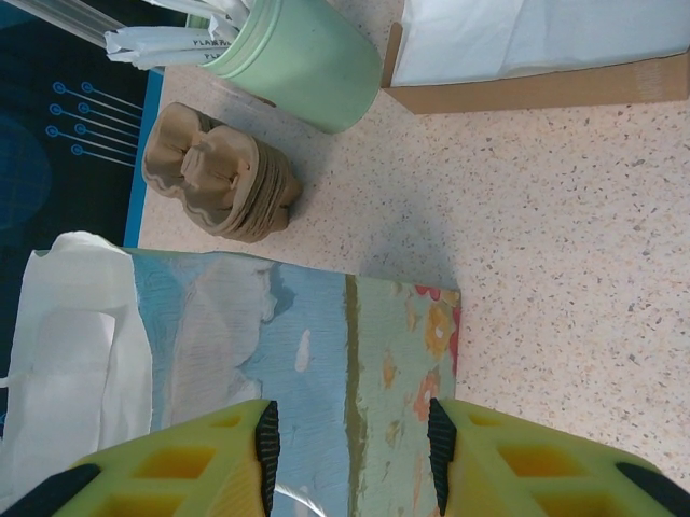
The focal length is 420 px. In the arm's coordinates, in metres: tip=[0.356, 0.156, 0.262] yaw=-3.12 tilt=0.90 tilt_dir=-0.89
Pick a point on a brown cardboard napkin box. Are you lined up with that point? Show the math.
Brown cardboard napkin box: pixel (660, 80)
Where the gripper would land, going straight down: (578, 369)
Offset right in the image ≈ 0.070 m
Offset up in the image ≈ 0.172 m
Image right, in the arm's axes = (cos(yaw), sin(yaw)) = (cos(-3.12), sin(-3.12)) = (-1.000, -0.022)
Image up, in the arm's axes = (-sin(yaw), cos(yaw)) = (0.022, -1.000)
Move = offset right × image right + offset up × image up = 0.070 × (-1.000, -0.022) + 0.172 × (0.022, -1.000) = (-0.066, -0.174) m
New position = tip + move = (0.356, 0.156) + (-0.066, -0.174) = (0.290, -0.018) m
Distance to move = √((-0.066)² + (-0.174)²) = 0.186 m
Lined up (within 0.02 m)? 0.186 ≥ 0.02, so no
